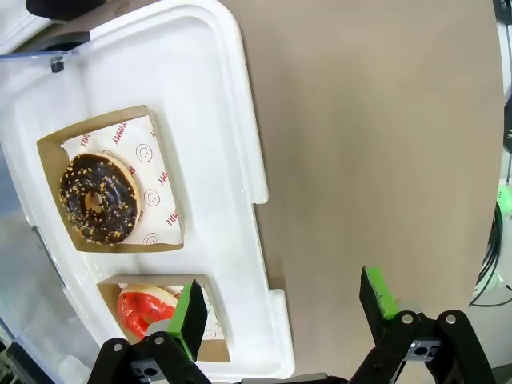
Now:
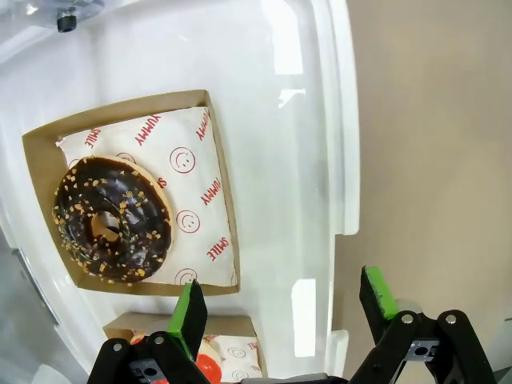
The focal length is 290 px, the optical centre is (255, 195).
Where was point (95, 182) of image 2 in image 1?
[85, 170]
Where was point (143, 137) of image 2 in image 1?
[118, 138]
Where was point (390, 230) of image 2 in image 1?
[309, 203]
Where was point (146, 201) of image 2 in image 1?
[117, 182]
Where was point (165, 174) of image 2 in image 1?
[134, 164]
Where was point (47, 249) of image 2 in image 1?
[57, 224]
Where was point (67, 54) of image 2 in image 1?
[64, 82]
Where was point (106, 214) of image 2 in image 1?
[96, 193]
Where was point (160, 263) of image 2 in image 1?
[131, 227]
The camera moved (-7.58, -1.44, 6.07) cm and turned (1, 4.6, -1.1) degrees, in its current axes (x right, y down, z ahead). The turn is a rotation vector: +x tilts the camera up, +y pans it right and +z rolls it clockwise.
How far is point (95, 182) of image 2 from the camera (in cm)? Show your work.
Same point in image 1: (85, 170)
Lens distortion: too large to triangulate
Depth by eye ≈ 16.5 cm
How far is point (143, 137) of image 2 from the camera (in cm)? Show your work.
Same point in image 1: (118, 138)
Lens distortion: too large to triangulate
Depth by eye ≈ 18.2 cm
